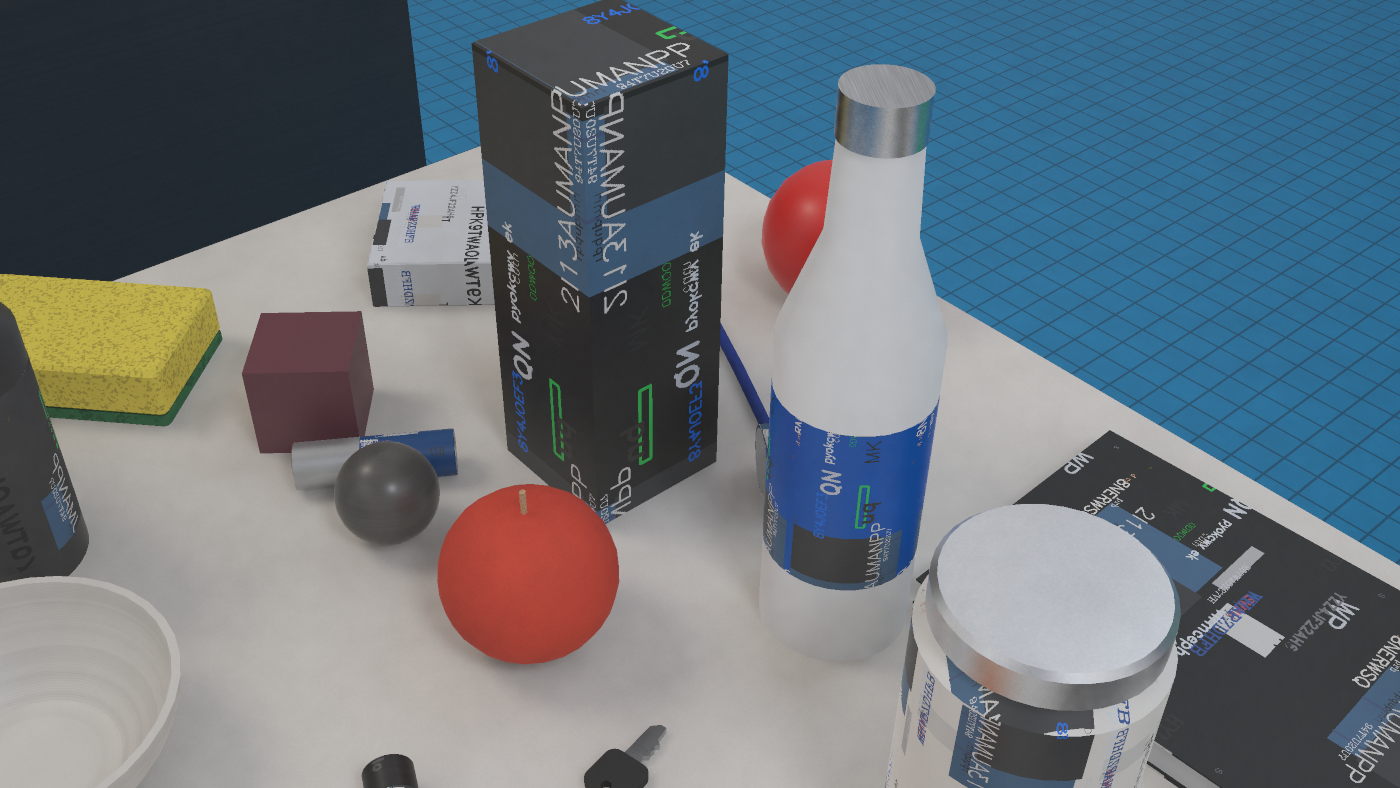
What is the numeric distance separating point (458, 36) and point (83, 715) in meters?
2.189

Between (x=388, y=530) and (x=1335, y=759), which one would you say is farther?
(x=388, y=530)

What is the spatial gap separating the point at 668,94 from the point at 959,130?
188.4cm

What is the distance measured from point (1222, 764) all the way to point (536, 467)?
1.004ft

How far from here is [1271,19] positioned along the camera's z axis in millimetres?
2689

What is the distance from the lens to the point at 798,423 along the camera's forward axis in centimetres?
50.0

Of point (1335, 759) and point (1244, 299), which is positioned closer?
point (1335, 759)

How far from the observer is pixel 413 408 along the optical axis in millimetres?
683

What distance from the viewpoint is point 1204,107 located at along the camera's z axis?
2404 mm

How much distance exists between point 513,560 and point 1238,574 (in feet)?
0.962

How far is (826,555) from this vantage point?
0.529m

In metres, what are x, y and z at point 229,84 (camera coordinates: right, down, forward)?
(-0.340, -0.224, 1.041)

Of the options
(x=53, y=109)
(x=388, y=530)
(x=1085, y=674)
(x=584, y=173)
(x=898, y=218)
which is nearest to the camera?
(x=1085, y=674)

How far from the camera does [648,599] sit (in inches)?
23.16

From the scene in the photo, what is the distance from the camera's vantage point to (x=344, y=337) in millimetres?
649

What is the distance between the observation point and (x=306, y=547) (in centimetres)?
60.9

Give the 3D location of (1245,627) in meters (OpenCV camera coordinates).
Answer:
(0.213, 0.091, 0.562)
